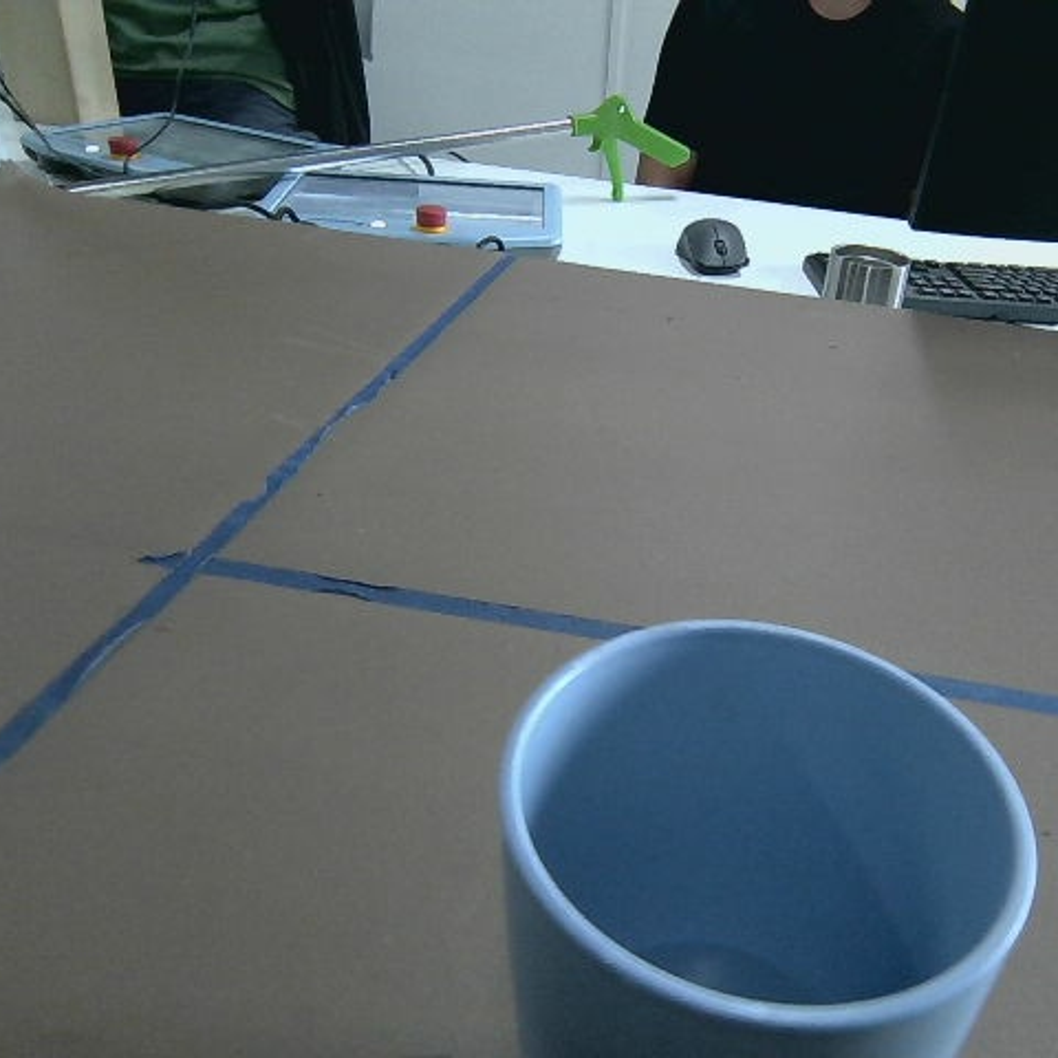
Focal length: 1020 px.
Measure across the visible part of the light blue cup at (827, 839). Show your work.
Real size ≈ 7.5 cm
Edges: (505, 839), (1032, 839)
Apparent size = 1032 - 505 = 527 px
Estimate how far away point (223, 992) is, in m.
0.225
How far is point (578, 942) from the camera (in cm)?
12.4
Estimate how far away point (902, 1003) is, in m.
0.121
